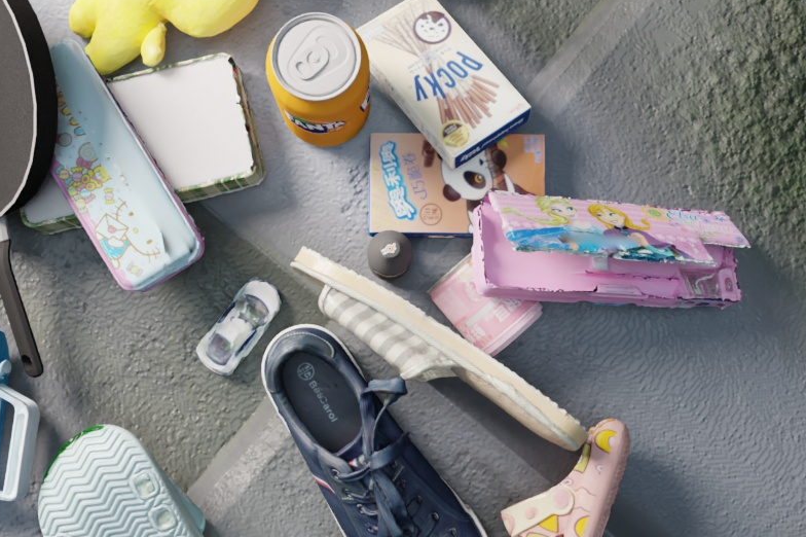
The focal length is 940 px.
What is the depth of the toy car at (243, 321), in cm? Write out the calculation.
Edges: (273, 285), (208, 368)
True size ~ 9.0 cm
Apparent size = sqrt((273 - 208)**2 + (368 - 285)**2) = 105 px
Distance from the camera = focal length * true size / apparent size = 940 * 9.0 / 105 = 80.6 cm
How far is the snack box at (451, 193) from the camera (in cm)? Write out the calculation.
Edges: (368, 183), (545, 184)
True size ~ 15.2 cm
Apparent size = sqrt((545 - 368)**2 + (184 - 183)**2) = 177 px
Distance from the camera = focal length * true size / apparent size = 940 * 15.2 / 177 = 80.7 cm
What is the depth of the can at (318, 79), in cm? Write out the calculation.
Edges: (318, 12), (318, 146)
True size ~ 10.9 cm
Apparent size = 146 - 12 = 134 px
Distance from the camera = focal length * true size / apparent size = 940 * 10.9 / 134 = 76.5 cm
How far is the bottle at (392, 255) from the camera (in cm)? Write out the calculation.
Edges: (389, 230), (389, 280)
True size ~ 4.1 cm
Apparent size = 280 - 230 = 50 px
Distance from the camera = focal length * true size / apparent size = 940 * 4.1 / 50 = 77.1 cm
